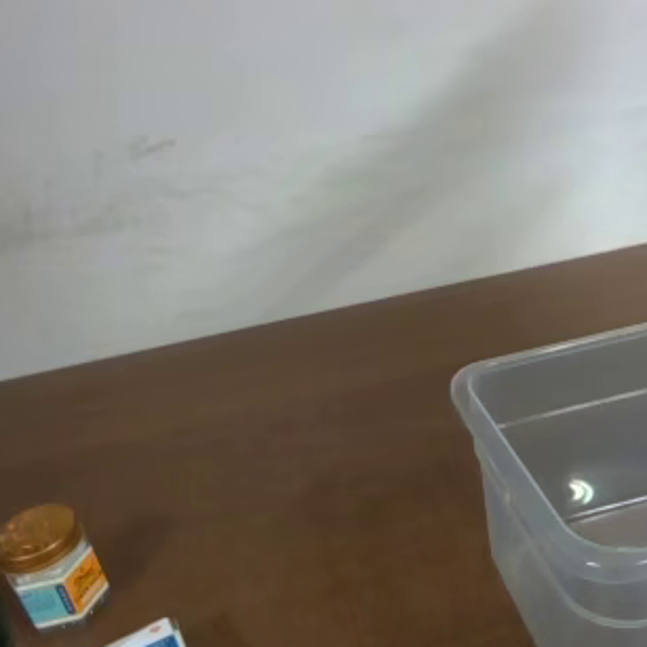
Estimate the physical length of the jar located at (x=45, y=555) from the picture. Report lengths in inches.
Somewhere around 2.3 inches.
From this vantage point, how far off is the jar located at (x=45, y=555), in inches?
Somewhere near 12.3 inches.
